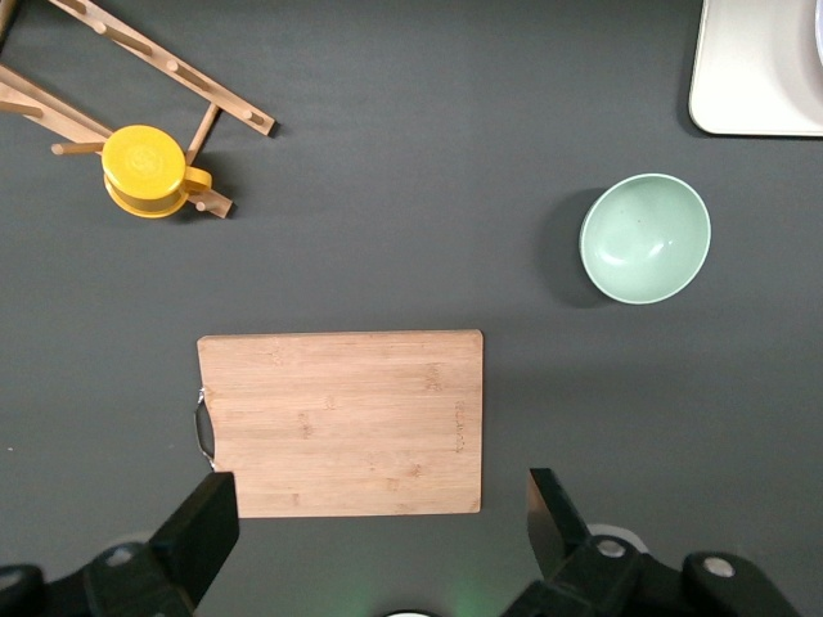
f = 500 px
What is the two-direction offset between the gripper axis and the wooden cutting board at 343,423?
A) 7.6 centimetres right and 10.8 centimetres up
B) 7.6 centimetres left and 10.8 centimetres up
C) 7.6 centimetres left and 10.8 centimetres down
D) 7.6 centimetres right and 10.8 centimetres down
C
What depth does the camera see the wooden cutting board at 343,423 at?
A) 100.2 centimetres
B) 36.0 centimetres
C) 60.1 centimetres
C
